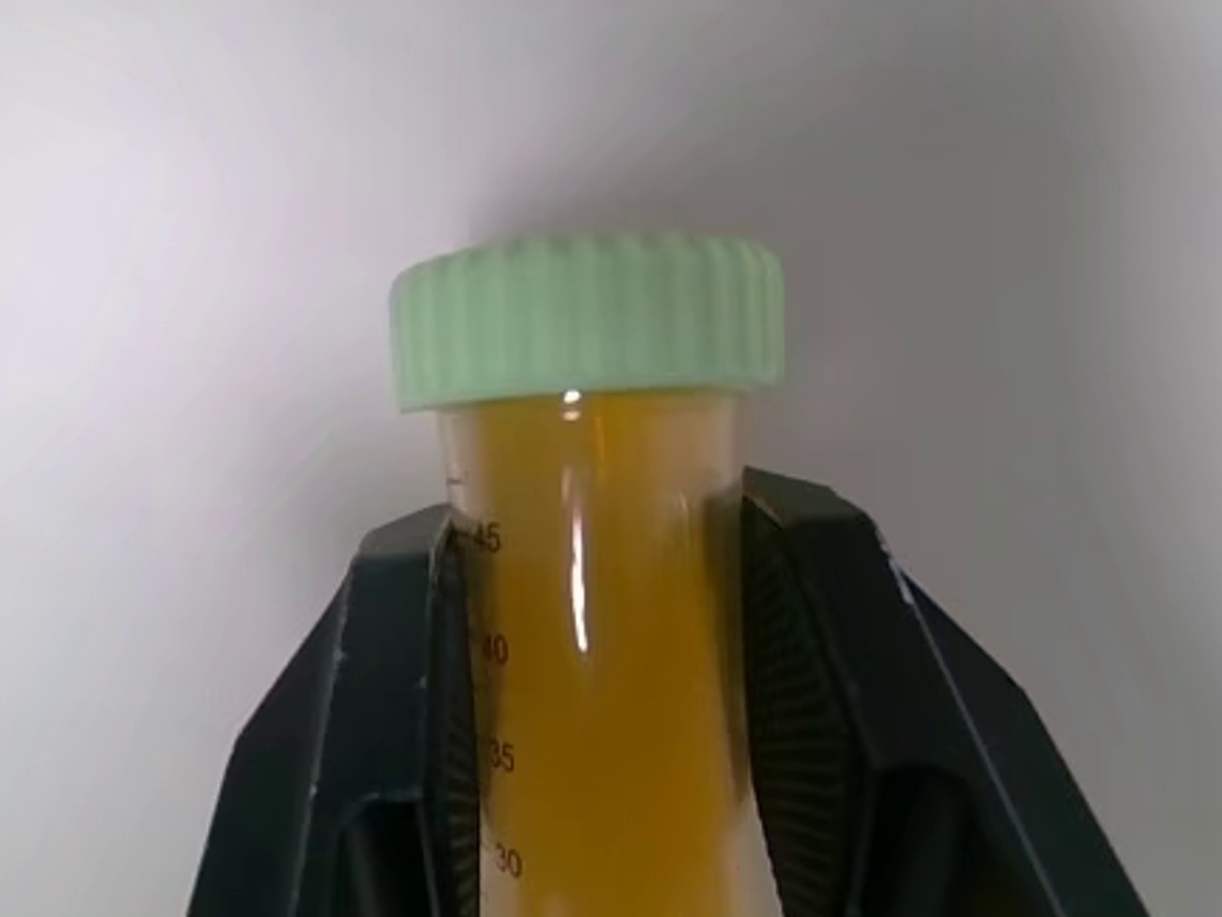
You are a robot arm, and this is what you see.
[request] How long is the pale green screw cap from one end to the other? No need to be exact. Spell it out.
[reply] thirty-three millimetres
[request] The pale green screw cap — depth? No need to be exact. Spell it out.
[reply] eighty-two millimetres
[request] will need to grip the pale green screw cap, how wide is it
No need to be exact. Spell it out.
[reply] twelve millimetres
